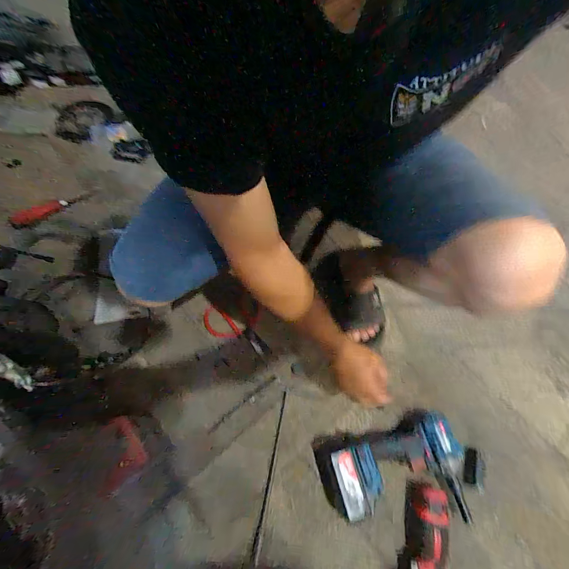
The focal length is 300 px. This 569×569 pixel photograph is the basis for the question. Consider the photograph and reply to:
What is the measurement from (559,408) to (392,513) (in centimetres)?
44.2

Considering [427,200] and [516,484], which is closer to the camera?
[427,200]

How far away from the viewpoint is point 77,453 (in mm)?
415

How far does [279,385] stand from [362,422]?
18.2cm

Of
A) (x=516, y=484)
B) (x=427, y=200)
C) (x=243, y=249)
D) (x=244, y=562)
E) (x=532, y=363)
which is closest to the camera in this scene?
(x=243, y=249)

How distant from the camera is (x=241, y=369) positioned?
0.63m

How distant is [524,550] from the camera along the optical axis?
0.53 meters

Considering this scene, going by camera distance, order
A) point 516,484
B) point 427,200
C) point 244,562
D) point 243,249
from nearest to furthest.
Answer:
point 243,249 < point 427,200 < point 244,562 < point 516,484

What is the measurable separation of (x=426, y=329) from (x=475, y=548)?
16.11 inches

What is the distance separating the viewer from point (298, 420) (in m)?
0.59

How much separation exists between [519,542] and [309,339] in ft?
1.71

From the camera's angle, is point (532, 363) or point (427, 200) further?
point (532, 363)

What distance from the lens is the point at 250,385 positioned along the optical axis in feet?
2.01

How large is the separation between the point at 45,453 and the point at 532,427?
86.7 cm

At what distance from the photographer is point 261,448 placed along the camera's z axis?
0.57m

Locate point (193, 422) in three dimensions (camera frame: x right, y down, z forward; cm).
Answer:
(-17.7, 26.8, 57.6)

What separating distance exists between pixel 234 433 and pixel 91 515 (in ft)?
0.78

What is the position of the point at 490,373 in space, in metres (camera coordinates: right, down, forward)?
(0.470, 0.203, 0.676)

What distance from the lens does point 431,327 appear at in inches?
28.19

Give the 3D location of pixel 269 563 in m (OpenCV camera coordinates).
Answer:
(-0.025, 0.460, 0.489)

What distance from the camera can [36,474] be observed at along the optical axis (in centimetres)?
35.1

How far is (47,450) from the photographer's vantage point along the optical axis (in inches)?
14.64

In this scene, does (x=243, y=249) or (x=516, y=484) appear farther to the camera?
(x=516, y=484)
